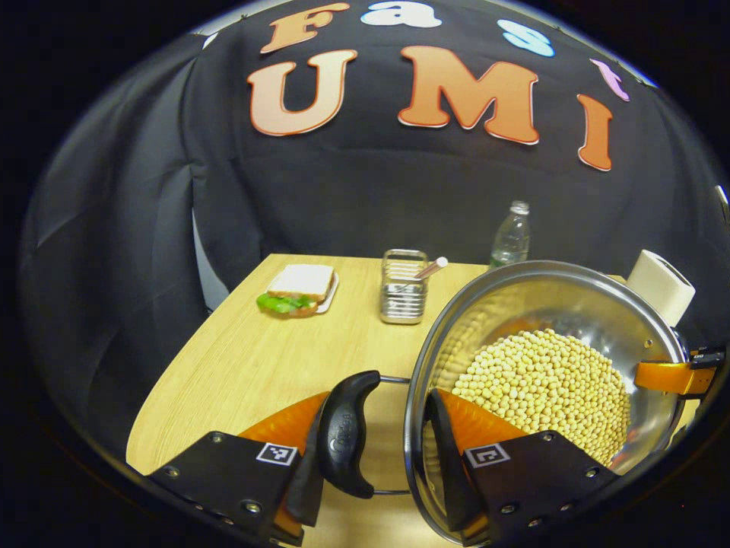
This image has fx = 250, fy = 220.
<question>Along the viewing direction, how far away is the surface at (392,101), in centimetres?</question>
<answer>41.0 centimetres.</answer>
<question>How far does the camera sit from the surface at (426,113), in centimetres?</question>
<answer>41.2 centimetres, roughly.</answer>
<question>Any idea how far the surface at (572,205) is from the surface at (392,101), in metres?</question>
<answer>0.561 metres</answer>
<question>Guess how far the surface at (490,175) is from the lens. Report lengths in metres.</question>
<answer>The camera is 0.481 metres from the surface at (490,175).</answer>
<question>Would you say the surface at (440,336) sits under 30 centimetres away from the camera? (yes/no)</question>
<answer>Yes.</answer>
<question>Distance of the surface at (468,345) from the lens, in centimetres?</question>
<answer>Somewhere near 16.7 centimetres.</answer>
